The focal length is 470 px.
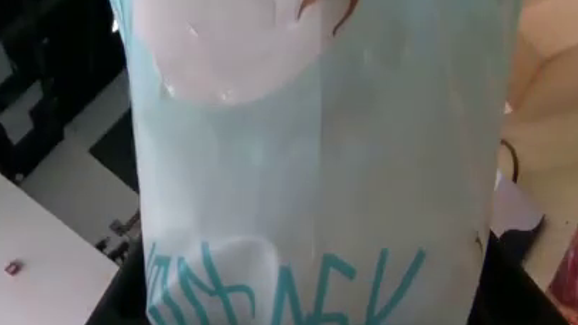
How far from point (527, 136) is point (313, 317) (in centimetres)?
57.0

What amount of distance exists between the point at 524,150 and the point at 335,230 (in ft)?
1.798

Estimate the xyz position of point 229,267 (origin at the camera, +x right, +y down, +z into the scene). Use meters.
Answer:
(-0.009, 0.016, 0.070)

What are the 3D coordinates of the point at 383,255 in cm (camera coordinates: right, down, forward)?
(1.4, 1.4, 7.0)

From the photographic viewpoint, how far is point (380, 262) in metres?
0.070

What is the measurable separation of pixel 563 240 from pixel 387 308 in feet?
1.320

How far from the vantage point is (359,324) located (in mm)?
71

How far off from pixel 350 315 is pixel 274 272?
14 millimetres

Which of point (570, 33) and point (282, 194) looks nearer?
point (282, 194)

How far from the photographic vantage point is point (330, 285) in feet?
0.227

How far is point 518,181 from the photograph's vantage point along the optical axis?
20.13 inches

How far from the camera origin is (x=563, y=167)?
475 millimetres

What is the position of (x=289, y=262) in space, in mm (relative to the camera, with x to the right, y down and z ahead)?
(0, 15, 69)

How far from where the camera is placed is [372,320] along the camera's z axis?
0.071m

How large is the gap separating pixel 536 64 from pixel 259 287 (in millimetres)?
697

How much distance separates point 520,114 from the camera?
0.610 metres

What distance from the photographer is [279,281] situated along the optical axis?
6.9 cm

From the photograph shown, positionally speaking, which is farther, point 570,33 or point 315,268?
point 570,33

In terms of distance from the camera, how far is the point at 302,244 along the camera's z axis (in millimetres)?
69
